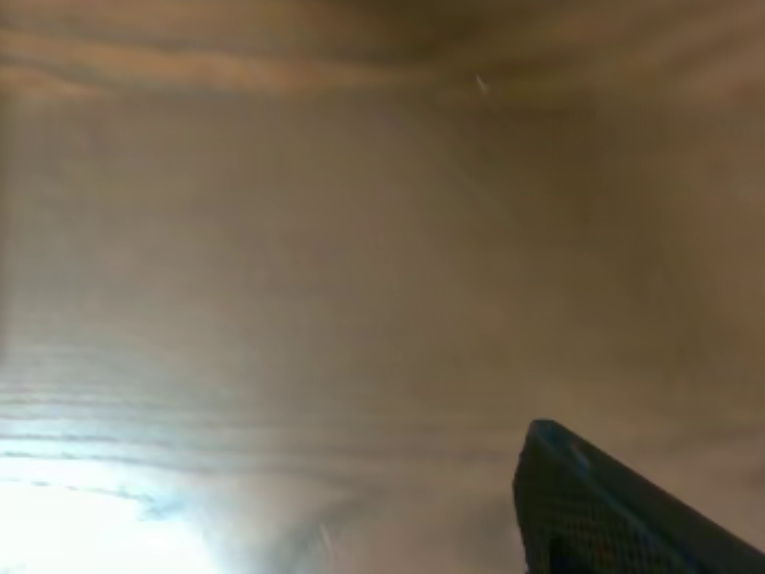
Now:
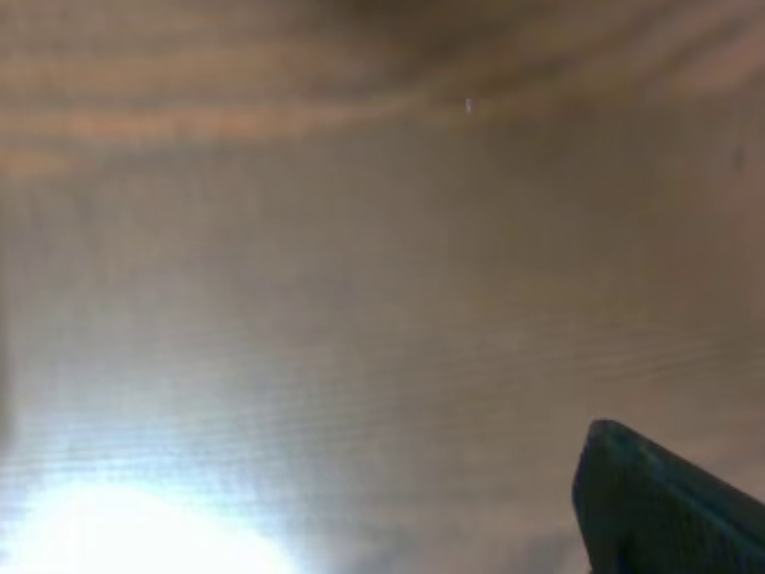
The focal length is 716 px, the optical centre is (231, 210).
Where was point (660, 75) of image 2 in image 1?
[659, 79]
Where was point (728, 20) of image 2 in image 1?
[727, 35]
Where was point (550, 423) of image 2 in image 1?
[517, 394]
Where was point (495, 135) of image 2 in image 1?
[500, 117]
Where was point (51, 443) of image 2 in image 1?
[38, 368]
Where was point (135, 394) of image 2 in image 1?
[126, 329]
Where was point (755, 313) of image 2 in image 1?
[714, 311]
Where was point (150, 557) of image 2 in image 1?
[125, 487]
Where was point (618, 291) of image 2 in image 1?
[594, 277]
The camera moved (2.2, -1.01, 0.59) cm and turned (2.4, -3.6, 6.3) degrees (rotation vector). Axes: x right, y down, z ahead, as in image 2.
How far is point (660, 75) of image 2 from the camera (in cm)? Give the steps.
In image 1: (659, 79)
Lens distortion: small
With the camera's turn undone = (659, 79) rotated by (-2.4, 3.6, -6.3) degrees = (702, 55)
Shift in x = 702 - 660 = 42 px
Pixels from centre = 702 - 231 = 471 px
Depth = (focal length * move right - pixels from centre * move ahead) / shift = (716 * 2.2 - 471 * 0.59) / 42 = (1575.2 - 277.89) / 42 = 1297.31 / 42 = 30.9 cm
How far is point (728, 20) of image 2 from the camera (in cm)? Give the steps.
In image 1: (727, 35)
Lens distortion: small
With the camera's turn undone = (727, 35) rotated by (-2.4, 3.6, -6.3) degrees = (769, 2)
Shift in x = 769 - 728 = 41 px
Pixels from centre = 769 - 231 = 538 px
Depth = (focal length * move right - pixels from centre * move ahead) / shift = (716 * 2.2 - 538 * 0.59) / 41 = (1575.2 - 317.42) / 41 = 1257.78 / 41 = 30.7 cm
